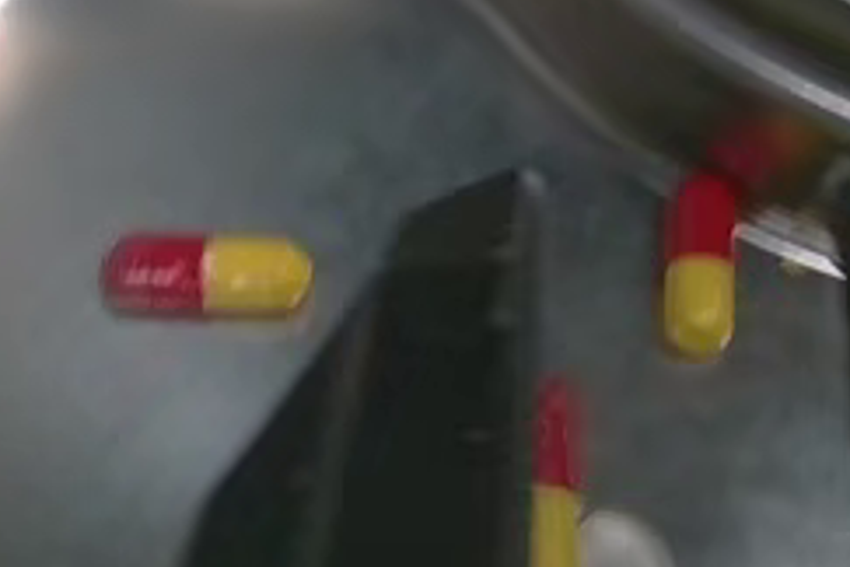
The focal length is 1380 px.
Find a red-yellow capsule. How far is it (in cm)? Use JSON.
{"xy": [701, 215], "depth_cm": 14.7}
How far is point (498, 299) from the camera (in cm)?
7.9
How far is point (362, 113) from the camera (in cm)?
15.4
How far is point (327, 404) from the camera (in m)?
0.072
